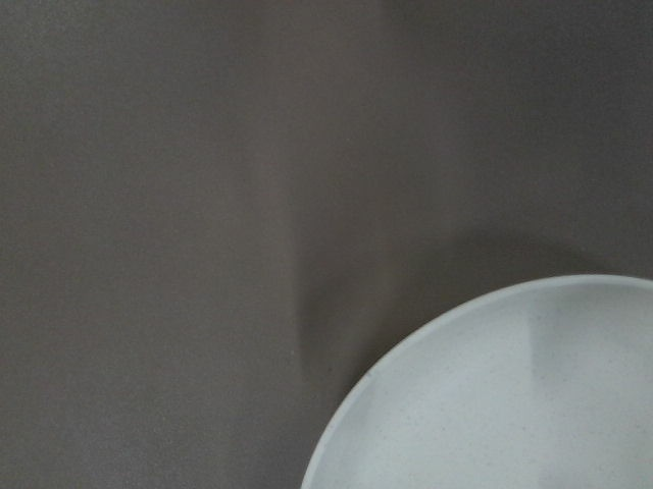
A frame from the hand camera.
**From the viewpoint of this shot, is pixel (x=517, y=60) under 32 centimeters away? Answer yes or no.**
yes

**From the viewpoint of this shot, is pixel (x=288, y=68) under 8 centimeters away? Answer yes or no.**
no

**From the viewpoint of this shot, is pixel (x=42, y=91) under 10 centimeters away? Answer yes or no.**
no

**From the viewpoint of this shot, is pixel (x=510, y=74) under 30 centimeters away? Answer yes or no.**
yes

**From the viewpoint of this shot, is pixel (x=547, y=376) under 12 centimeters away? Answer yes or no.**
no

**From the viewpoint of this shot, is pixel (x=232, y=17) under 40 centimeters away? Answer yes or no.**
yes

